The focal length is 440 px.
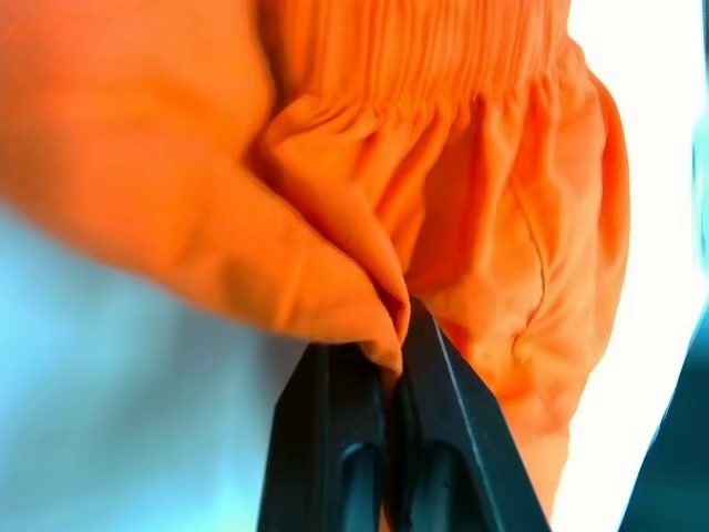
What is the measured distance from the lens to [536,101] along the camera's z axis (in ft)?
0.349

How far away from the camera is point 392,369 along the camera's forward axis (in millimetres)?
65

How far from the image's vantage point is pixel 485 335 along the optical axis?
104 mm

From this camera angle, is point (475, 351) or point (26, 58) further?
point (475, 351)

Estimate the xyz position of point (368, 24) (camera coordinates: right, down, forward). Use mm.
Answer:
(4, -40, 73)

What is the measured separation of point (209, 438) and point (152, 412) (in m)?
0.013

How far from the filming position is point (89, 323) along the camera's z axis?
73mm

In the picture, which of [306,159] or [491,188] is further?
[491,188]

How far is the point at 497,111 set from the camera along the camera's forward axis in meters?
0.096

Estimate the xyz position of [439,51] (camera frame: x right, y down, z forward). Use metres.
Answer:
(0.017, -0.040, 0.083)

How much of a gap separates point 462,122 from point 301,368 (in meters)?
0.062

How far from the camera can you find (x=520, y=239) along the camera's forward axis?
4.32 inches

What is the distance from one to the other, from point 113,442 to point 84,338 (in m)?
0.020

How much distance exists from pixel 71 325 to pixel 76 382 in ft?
0.033

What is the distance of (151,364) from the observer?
0.080 metres

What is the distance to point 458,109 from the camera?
0.091 m

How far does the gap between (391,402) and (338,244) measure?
0.025 meters

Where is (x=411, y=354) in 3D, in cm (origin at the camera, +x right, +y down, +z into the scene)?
(1.0, 1.4, 6.6)

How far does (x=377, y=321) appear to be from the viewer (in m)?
0.066

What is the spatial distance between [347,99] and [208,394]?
0.062 metres
